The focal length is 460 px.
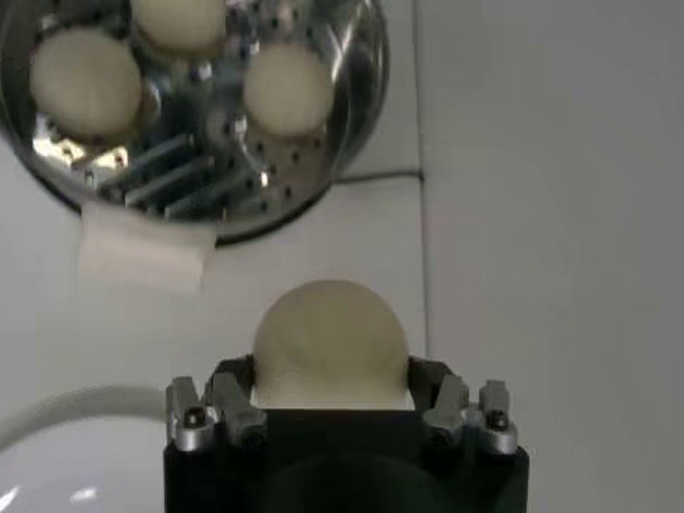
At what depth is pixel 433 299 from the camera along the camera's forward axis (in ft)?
1.881

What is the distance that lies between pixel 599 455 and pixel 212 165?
1.953 feet

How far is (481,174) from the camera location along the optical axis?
62.6cm

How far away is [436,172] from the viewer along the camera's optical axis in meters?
0.606

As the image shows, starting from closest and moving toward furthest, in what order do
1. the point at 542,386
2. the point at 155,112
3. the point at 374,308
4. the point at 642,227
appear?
the point at 374,308, the point at 155,112, the point at 542,386, the point at 642,227

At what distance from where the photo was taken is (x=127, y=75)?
0.325 meters

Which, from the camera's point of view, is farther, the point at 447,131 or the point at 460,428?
the point at 447,131

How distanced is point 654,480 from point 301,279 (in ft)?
1.773

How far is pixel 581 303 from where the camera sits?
0.640 metres

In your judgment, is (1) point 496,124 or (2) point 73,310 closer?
(2) point 73,310

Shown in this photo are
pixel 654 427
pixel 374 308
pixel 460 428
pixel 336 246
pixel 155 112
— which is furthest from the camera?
pixel 654 427

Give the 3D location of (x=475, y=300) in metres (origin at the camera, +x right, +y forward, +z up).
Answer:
(0.167, 0.588, -0.055)

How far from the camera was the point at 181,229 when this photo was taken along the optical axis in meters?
0.292

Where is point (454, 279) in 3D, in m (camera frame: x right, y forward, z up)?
(0.140, 0.584, -0.029)

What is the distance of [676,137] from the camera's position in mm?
771

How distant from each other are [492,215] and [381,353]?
0.445 metres

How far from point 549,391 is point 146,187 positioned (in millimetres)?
534

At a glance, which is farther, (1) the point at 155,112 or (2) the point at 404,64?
(2) the point at 404,64

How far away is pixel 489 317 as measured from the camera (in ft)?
1.929

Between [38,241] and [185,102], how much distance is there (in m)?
0.224

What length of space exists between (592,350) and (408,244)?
292mm

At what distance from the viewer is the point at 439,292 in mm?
576

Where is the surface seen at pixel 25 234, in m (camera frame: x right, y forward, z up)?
(-0.321, 0.438, 0.022)
